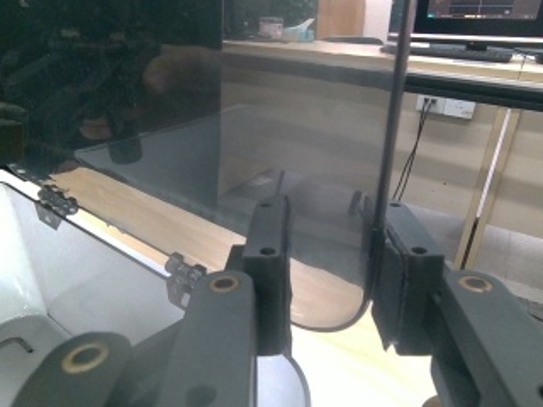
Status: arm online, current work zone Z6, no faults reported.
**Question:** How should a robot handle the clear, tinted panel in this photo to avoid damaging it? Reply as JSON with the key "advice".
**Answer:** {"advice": "Grip it gently by its edge and swing it slowly, without bending it or forcing it."}

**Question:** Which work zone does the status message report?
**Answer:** Work zone Z6

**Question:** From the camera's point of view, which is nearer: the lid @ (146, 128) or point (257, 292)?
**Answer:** point (257, 292)

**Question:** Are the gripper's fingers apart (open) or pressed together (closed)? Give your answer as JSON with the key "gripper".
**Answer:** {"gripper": "open"}

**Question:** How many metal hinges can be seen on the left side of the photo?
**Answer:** There are two metal hinges.

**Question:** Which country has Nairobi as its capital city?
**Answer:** Nairobi is the capital of Kenya.

